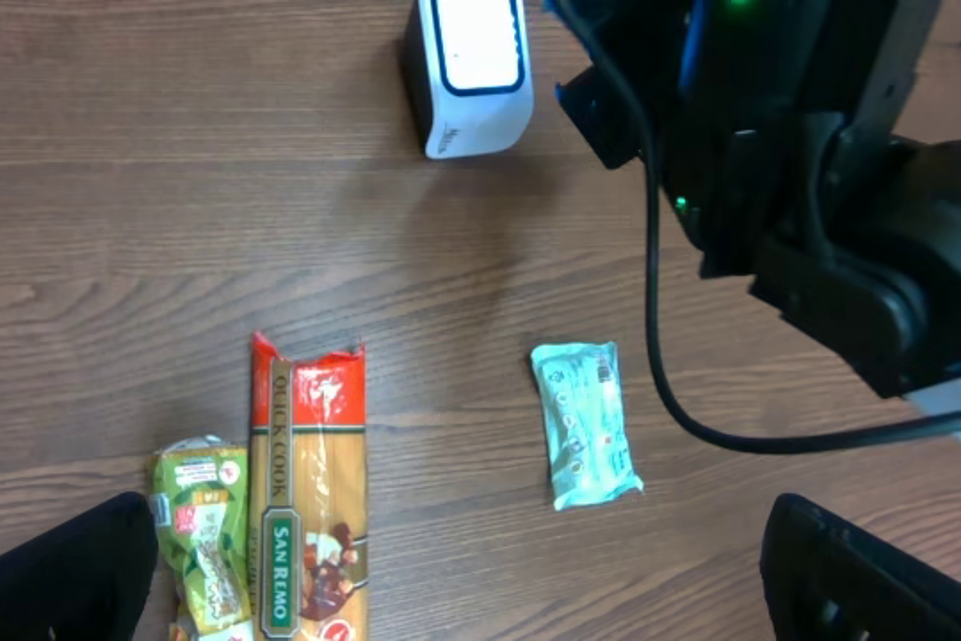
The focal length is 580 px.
I'm wondering whether the packet located at <595, 478> is less wide than 5 centimeters.
no
Check the length of the packet located at <595, 478>.
It's 13.3 centimeters long.
How far is the packet located at <595, 478> from me, looking through this camera?
Roughly 47.2 centimeters from the viewpoint.
